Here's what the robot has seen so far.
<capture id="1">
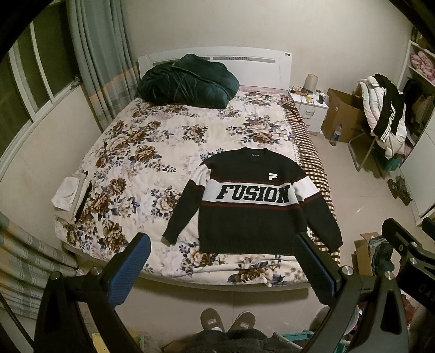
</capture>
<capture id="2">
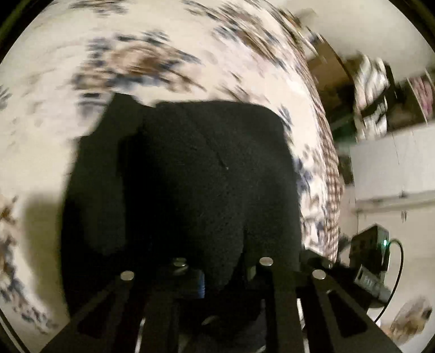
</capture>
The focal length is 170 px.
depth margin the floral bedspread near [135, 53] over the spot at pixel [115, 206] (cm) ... 6.0
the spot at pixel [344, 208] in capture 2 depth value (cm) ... 173.3
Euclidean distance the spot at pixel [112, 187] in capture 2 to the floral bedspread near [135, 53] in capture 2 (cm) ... 21.7
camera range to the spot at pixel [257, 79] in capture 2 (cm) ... 34.8
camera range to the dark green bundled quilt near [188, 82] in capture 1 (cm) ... 133.1
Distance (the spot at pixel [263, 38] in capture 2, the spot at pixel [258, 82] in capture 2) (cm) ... 25.9
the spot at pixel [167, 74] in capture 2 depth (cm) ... 23.1
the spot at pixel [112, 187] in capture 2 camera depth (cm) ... 15.0
